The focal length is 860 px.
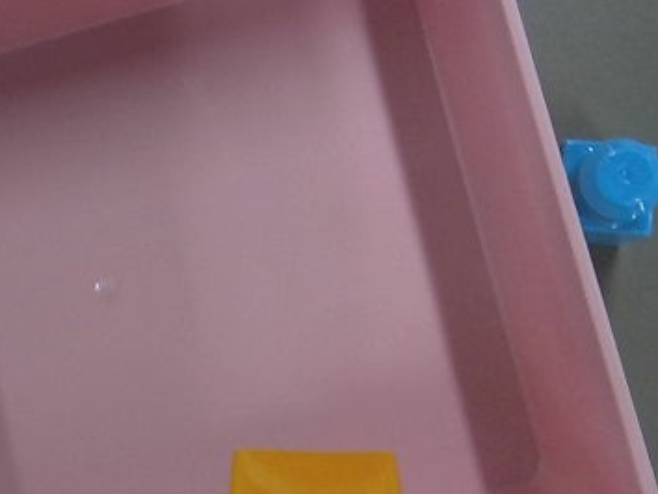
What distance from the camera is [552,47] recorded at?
1.151 feet

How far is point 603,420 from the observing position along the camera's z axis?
253mm

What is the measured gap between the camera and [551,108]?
1.145 feet

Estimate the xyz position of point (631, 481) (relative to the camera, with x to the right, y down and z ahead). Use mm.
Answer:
(82, 64, 243)

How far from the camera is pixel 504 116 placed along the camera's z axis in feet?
0.904

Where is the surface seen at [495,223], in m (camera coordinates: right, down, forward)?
(0.061, -0.009, 0.326)

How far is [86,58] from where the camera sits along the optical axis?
1.167 feet

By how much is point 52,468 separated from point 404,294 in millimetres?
159

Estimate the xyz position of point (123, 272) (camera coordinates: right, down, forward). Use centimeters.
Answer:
(-8.4, 1.0, 34.7)

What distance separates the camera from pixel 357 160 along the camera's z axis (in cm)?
34.7

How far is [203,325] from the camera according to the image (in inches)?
13.49

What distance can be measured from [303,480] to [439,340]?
0.187 metres

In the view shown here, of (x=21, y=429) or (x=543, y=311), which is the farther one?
(x=21, y=429)

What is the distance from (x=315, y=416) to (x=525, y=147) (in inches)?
5.42

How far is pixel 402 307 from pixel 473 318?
2.7 cm

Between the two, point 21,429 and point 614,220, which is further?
point 21,429

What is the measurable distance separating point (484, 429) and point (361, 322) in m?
0.062

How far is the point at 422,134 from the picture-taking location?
0.348 metres

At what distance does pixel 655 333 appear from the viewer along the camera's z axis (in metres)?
0.340

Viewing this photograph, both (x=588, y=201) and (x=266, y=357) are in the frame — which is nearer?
(x=588, y=201)

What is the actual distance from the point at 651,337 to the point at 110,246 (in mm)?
215
